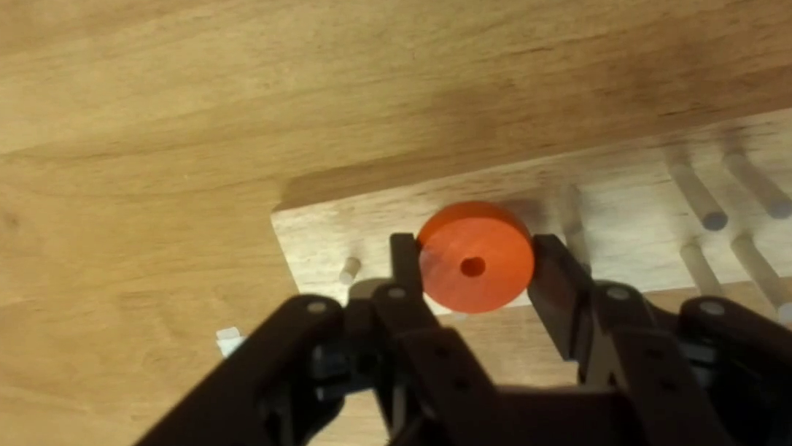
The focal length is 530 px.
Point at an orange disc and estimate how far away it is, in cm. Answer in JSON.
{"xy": [491, 286], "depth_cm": 16.2}
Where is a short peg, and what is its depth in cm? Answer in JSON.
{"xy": [349, 271], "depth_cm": 20.4}
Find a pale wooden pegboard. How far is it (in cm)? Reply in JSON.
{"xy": [622, 231], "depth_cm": 17.3}
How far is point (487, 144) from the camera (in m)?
0.186
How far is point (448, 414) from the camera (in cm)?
8.0
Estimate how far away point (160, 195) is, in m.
0.232
